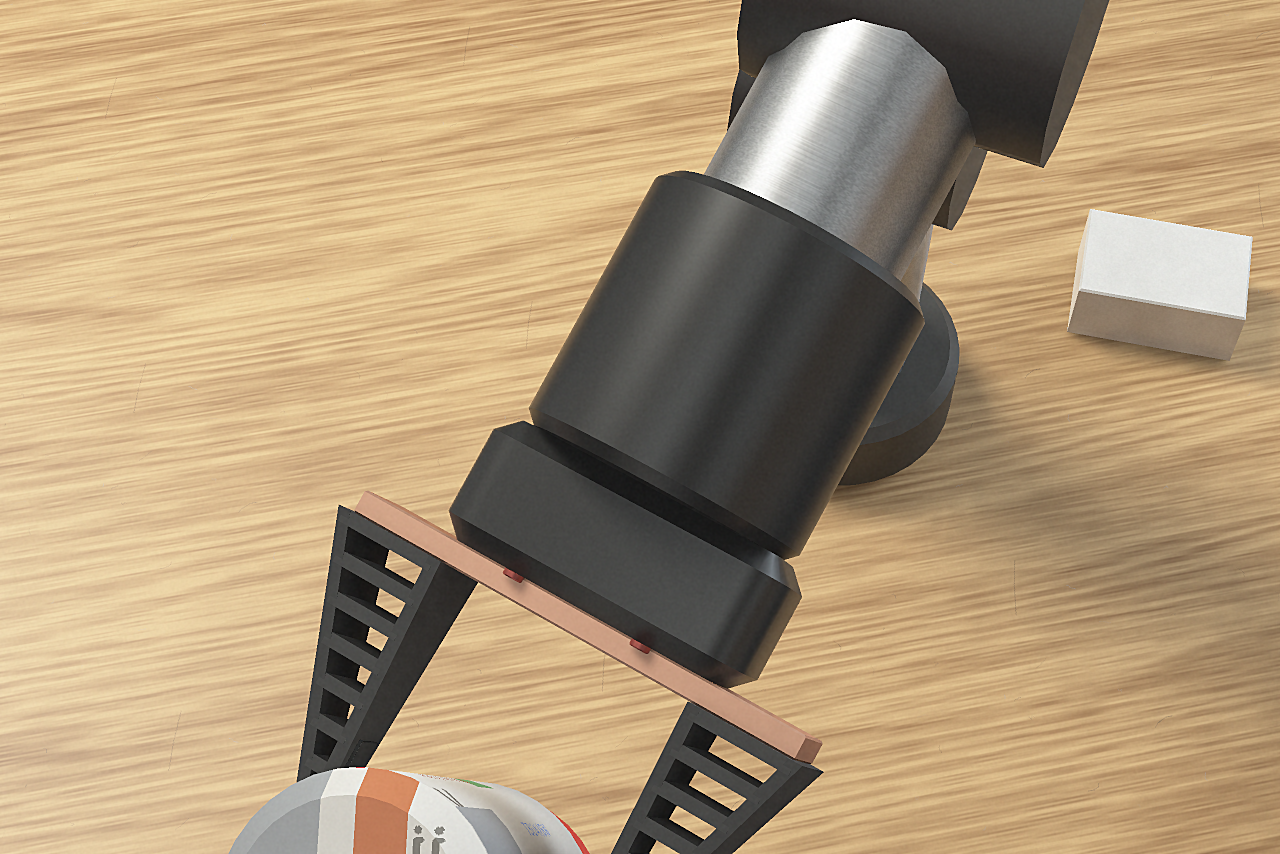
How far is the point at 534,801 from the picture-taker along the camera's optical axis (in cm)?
52.7

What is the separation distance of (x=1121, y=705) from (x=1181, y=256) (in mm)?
184

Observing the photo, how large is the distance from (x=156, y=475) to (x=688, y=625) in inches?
15.24

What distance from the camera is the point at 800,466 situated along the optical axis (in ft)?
1.58

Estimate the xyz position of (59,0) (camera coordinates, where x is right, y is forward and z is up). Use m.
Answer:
(-0.252, 0.953, 0.185)

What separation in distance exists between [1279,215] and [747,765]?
1.084 feet

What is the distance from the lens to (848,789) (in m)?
0.75

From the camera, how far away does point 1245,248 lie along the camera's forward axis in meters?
0.84

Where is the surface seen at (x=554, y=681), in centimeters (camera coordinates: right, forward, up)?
(-3.0, 77.0, -8.9)

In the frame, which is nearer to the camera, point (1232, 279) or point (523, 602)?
point (523, 602)

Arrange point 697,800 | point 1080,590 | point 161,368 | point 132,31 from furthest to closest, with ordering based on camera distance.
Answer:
point 132,31 → point 161,368 → point 1080,590 → point 697,800

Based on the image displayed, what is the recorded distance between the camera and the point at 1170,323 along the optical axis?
838 millimetres

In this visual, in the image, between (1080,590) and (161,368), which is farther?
(161,368)

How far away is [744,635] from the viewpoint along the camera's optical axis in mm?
481

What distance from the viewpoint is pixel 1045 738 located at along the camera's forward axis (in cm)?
75.9

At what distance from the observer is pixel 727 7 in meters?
0.95

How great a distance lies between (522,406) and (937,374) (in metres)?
0.16
